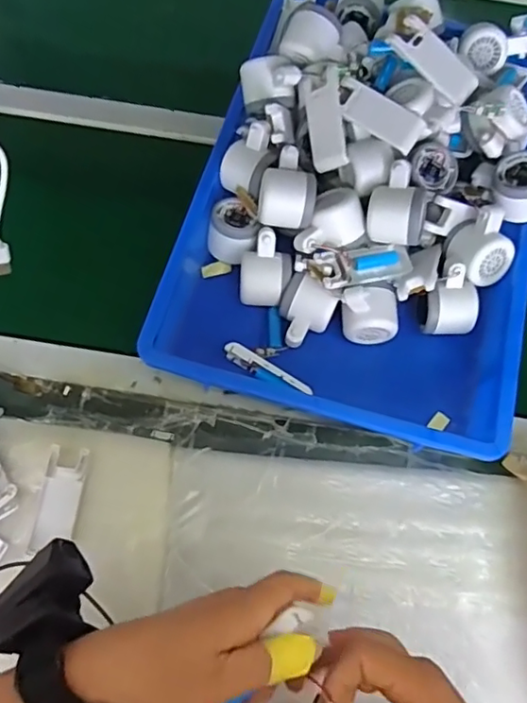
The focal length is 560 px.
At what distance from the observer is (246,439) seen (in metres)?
0.59

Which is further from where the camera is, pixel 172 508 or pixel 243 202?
pixel 243 202

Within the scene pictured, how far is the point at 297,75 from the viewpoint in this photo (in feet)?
1.99

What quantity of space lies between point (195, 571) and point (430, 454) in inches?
10.67

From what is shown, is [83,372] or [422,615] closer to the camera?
[422,615]

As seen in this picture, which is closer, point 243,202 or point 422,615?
point 422,615

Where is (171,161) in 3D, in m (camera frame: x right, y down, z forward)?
(-0.130, -0.268, 0.789)

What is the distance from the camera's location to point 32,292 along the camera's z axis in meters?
0.76

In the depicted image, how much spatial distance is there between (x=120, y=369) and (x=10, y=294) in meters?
0.26

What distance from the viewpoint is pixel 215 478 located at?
1.841 feet

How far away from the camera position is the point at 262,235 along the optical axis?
59.2 cm

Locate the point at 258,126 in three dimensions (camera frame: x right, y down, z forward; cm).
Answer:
(-0.6, -24.1, 59.9)

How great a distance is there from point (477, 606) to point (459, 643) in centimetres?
3.8

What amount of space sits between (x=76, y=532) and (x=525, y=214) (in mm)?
568

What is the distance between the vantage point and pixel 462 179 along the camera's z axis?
2.062 ft

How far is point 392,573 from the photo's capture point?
0.54m

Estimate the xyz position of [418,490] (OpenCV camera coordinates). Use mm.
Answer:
(156, 140, 562)

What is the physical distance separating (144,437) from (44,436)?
0.10m

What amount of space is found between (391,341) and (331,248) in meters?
0.12

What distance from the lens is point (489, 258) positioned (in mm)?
593

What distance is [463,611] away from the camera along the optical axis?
1.710 feet
